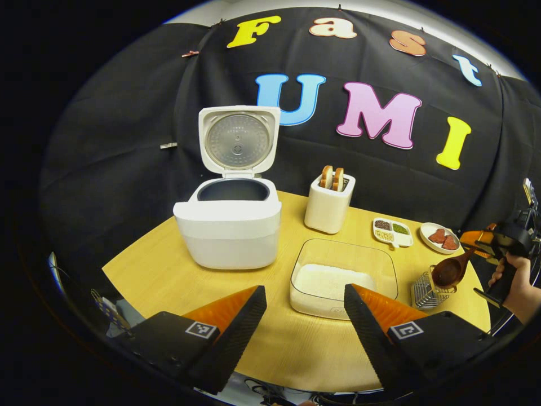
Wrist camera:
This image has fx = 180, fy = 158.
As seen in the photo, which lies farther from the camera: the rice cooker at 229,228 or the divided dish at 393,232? the divided dish
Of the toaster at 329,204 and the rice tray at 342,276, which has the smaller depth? the rice tray
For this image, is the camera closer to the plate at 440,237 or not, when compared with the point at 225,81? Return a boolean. true
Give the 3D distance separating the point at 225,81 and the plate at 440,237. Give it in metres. 1.267 metres
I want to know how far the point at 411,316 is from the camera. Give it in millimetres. 64 millimetres
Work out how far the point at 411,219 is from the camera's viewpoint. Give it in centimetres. 64.9 centimetres
